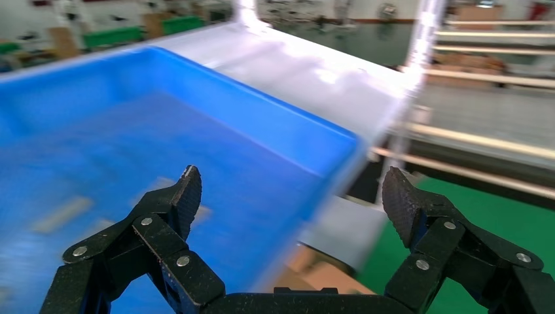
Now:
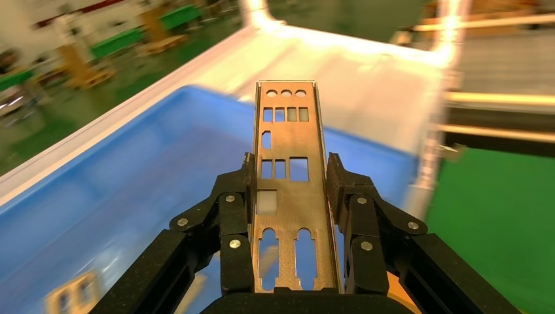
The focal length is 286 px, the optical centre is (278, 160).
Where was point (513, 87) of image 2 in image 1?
[477, 132]
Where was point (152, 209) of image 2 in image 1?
[85, 157]
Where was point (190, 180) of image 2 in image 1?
[135, 138]
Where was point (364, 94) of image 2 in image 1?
[332, 96]
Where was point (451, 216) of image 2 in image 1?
hidden
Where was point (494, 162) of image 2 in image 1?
[451, 193]
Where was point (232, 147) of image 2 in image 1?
[189, 117]
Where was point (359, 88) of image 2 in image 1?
[329, 91]
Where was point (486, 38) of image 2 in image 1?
[460, 88]
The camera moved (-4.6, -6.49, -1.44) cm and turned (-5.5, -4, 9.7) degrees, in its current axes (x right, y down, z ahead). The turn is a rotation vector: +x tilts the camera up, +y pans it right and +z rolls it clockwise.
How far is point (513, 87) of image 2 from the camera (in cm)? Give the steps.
In image 1: (477, 132)
Lens distortion: small
With the camera's turn undone = (477, 132) rotated by (5.5, 4, -9.7) degrees = (502, 64)
Parallax in y = 64 - 87 = -23 px
Pixels from centre = 64 - 160 = -96 px
Depth = (focal length · move down - pixels from centre · move ahead) / parallax = (286 · (-6.49) - (-96) · (-1.44)) / (-23) = (-1856.14 - 138.24) / (-23) = -1994.38 / (-23) = 86.7 cm
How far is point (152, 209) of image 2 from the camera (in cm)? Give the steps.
In image 1: (85, 157)
Lens distortion: small
With the camera's turn undone = (85, 157) rotated by (5.5, 4, -9.7) degrees = (113, 160)
Parallax in y = 160 - 209 = -49 px
Pixels from centre = 160 - 160 = 0 px
Depth = (focal length · move down - pixels from centre · move ahead) / parallax = (286 · (-6.49) - 0 · (-1.44)) / (-49) = (-1856.14 - 0) / (-49) = -1856.14 / (-49) = 37.9 cm
